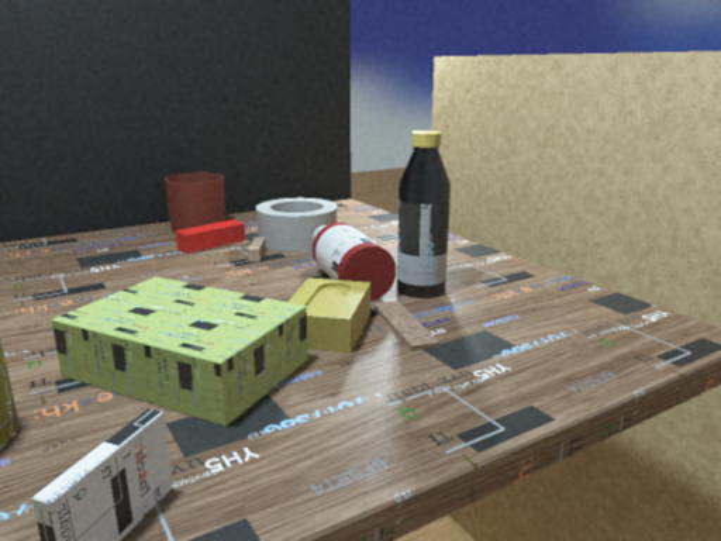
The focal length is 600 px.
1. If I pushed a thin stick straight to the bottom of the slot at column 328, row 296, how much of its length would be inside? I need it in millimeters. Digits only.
4
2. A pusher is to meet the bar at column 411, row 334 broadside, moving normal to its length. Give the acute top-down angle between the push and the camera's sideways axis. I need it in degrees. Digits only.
18
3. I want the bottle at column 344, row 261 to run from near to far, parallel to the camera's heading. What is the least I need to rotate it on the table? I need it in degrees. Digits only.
21
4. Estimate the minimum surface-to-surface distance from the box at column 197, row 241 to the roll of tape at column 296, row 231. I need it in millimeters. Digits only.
18
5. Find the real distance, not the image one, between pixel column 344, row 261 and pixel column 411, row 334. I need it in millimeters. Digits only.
115
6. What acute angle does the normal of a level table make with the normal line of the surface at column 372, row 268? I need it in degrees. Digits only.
90
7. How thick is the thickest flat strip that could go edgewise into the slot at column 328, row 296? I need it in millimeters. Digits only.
32
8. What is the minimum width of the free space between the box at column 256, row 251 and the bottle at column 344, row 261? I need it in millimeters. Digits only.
69
